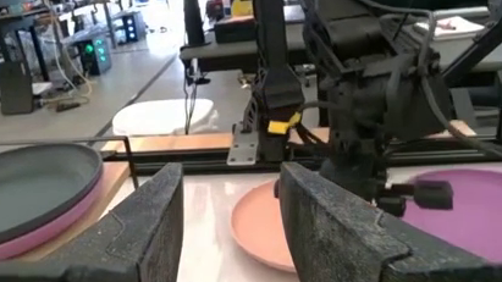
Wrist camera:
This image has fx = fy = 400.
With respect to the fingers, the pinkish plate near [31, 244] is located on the left.
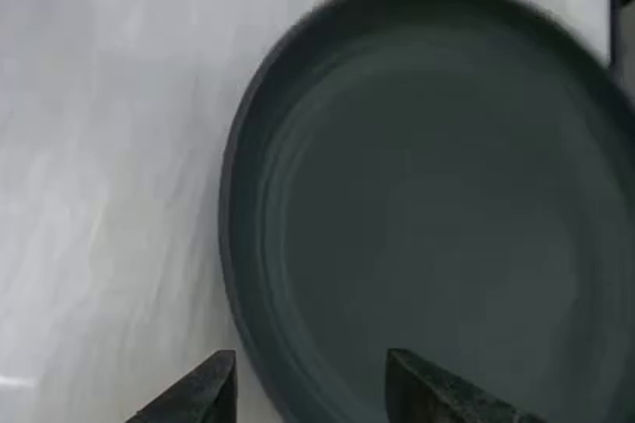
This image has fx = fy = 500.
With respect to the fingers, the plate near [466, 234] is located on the right.
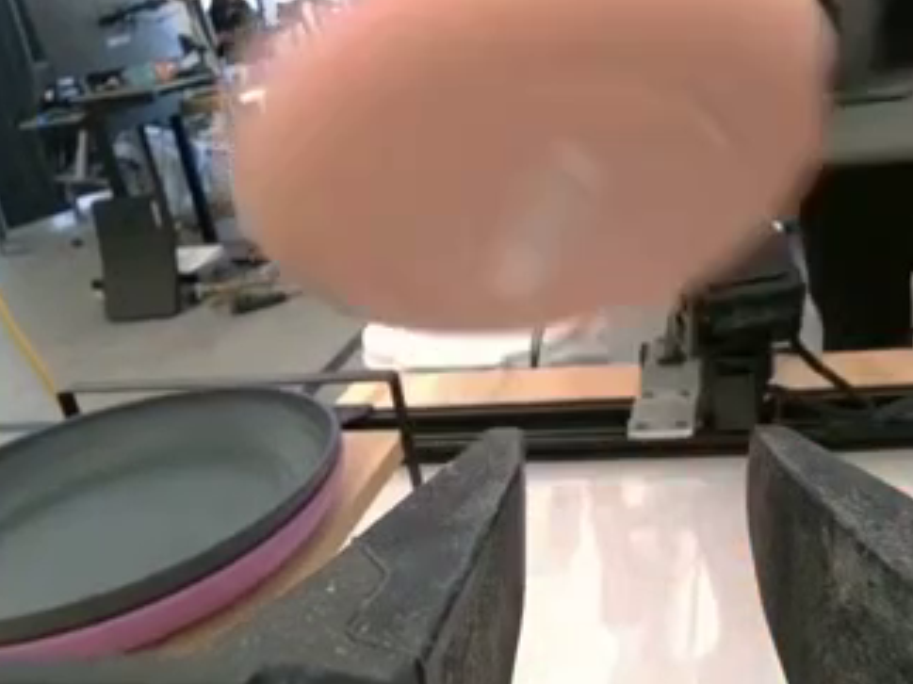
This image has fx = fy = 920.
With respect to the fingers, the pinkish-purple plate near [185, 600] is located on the left.
